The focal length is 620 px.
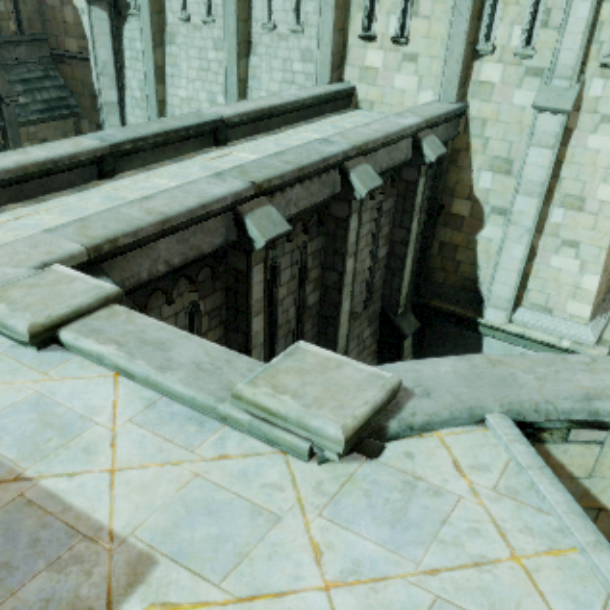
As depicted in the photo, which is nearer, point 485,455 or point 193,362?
point 485,455

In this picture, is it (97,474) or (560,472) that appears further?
(560,472)

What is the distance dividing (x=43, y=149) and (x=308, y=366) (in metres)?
7.96

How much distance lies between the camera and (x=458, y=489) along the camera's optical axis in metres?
4.21

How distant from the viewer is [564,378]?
210 inches

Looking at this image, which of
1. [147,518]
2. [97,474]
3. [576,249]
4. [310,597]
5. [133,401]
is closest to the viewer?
[310,597]

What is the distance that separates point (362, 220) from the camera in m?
14.1

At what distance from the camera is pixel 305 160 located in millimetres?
10878

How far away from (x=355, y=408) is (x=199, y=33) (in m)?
18.7

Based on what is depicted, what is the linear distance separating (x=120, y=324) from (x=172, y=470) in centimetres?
196

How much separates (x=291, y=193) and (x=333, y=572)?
26.7 ft

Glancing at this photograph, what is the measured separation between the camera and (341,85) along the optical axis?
17.9 metres

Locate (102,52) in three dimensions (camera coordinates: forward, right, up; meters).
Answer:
(21.90, -6.82, 8.24)

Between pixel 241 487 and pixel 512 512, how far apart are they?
1.85 metres

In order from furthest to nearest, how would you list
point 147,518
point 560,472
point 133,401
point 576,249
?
1. point 576,249
2. point 560,472
3. point 133,401
4. point 147,518

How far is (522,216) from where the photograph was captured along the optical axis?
16103mm

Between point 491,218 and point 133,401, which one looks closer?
point 133,401

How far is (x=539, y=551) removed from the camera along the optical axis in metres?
3.74

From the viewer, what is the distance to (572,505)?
400 centimetres

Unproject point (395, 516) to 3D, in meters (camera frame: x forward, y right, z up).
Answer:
(3.94, 0.60, -1.42)

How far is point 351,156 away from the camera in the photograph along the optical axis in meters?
12.1

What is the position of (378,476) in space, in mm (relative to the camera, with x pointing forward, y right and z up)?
(4284, 519, -1243)

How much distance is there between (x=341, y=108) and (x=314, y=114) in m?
1.39
